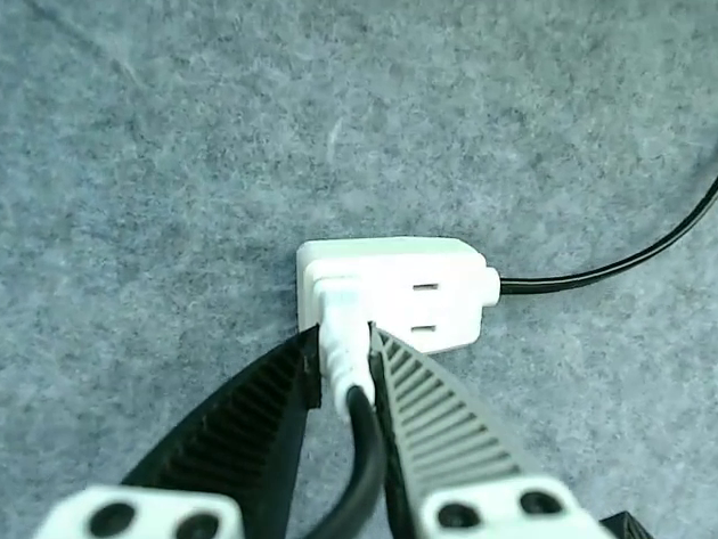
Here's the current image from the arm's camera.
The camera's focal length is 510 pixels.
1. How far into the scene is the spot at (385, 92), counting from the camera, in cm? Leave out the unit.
15.0
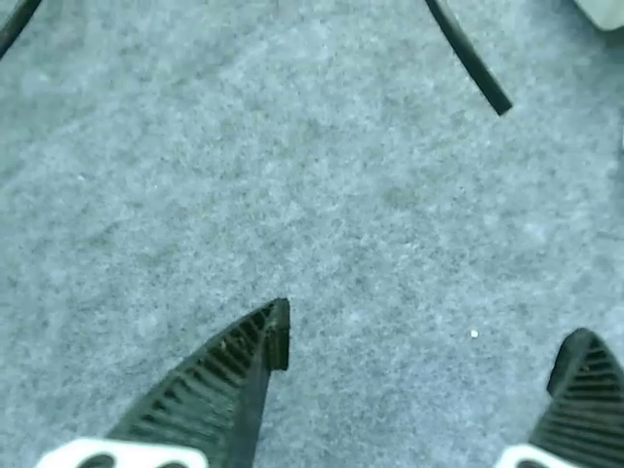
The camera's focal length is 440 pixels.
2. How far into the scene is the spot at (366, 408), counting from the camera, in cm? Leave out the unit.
13.4
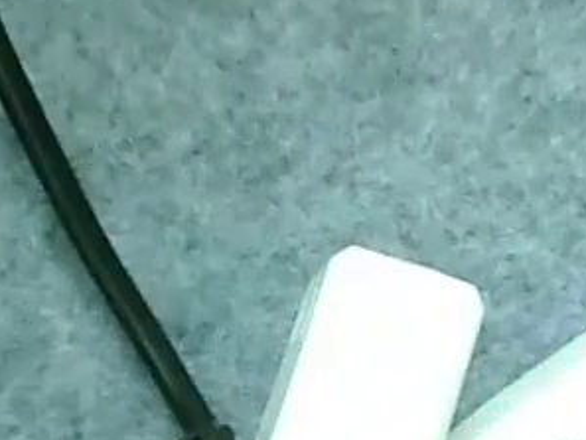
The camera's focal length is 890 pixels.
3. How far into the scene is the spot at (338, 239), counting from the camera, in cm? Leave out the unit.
15.7
